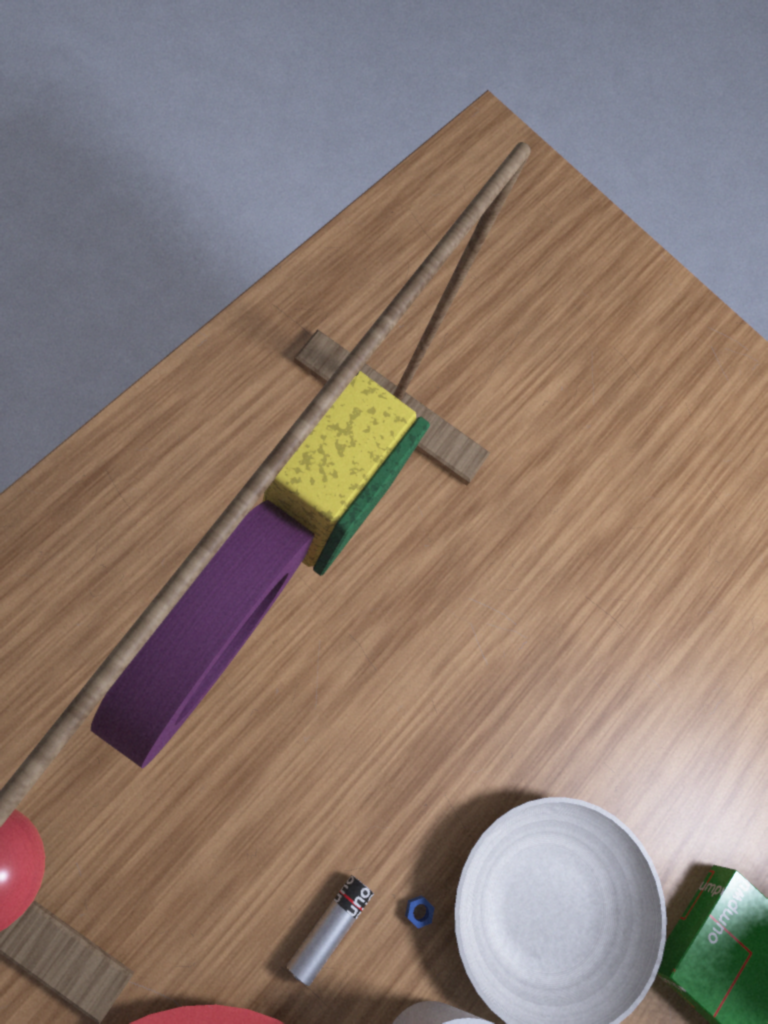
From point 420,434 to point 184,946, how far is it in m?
0.37

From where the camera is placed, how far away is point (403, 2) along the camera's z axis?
1.86 meters

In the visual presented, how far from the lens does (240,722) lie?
1.820ft

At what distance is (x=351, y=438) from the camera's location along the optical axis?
325 mm

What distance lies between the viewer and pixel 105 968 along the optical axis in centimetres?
49.2

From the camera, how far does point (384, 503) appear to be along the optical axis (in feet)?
2.02

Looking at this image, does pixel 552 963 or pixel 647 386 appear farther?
pixel 647 386

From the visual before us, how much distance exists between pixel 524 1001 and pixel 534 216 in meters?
0.59

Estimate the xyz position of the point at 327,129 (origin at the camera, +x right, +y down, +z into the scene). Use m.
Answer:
(-0.117, -0.791, 1.733)

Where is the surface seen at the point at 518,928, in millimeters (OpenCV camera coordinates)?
(88, 273, 549)

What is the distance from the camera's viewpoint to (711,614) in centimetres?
64.0

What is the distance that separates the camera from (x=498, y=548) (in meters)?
0.62

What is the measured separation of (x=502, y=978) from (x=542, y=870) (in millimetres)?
70

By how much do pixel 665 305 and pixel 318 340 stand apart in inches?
11.91

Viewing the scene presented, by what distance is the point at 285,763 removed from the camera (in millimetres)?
553

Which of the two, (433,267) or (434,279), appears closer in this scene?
(433,267)

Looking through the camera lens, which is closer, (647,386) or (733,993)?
(733,993)
